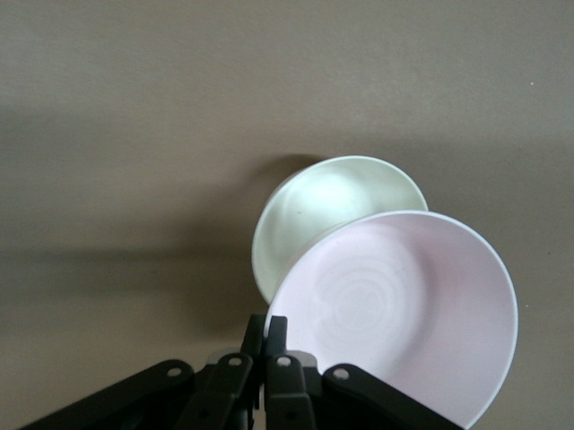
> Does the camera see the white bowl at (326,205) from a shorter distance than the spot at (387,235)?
no
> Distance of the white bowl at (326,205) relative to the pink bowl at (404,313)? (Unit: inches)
3.6 in
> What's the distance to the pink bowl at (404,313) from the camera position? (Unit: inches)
7.2 in
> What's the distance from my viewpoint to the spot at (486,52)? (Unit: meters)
0.246 m
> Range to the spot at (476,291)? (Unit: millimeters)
164 mm
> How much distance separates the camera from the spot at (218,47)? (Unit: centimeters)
20.9 cm
